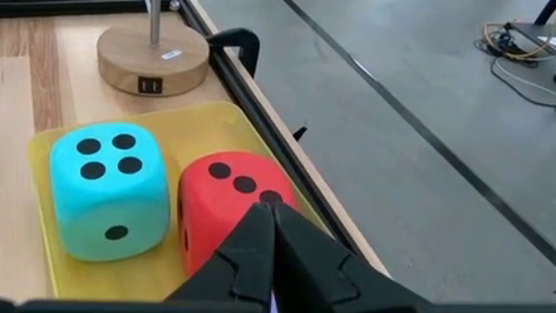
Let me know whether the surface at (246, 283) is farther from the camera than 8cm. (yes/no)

No

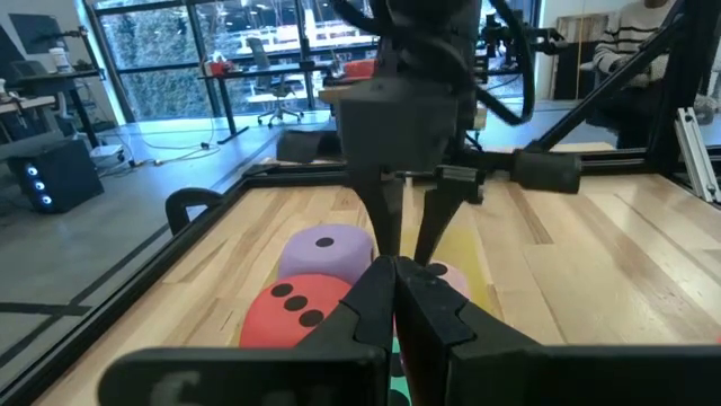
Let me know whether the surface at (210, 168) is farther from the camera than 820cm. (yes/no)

No

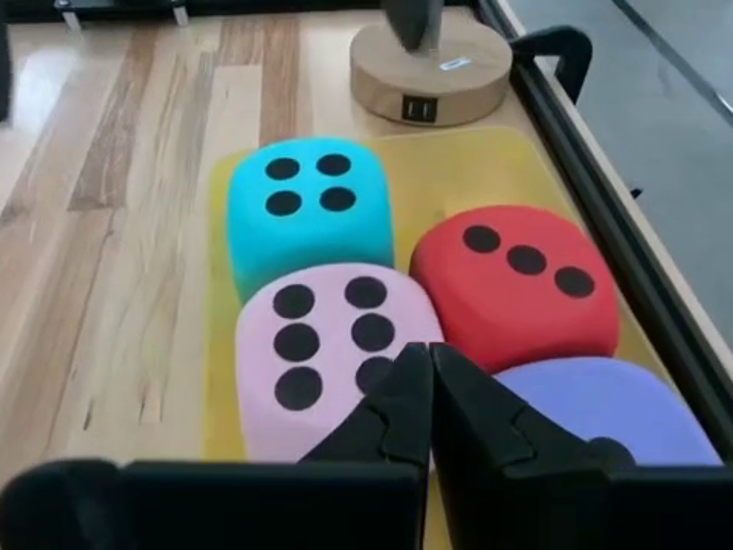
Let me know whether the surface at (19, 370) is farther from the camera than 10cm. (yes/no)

Yes

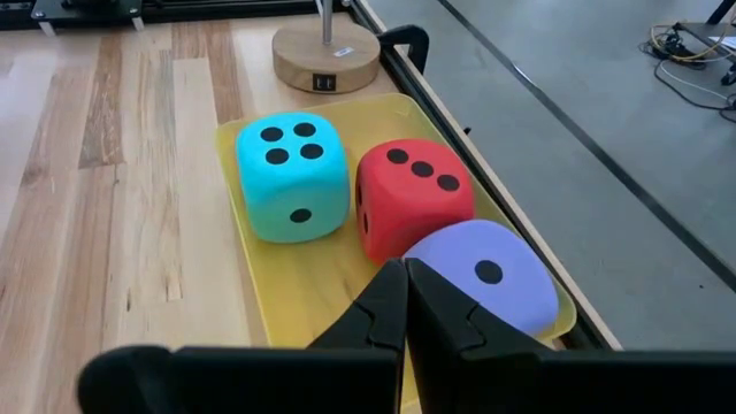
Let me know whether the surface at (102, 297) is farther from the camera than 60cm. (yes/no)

No

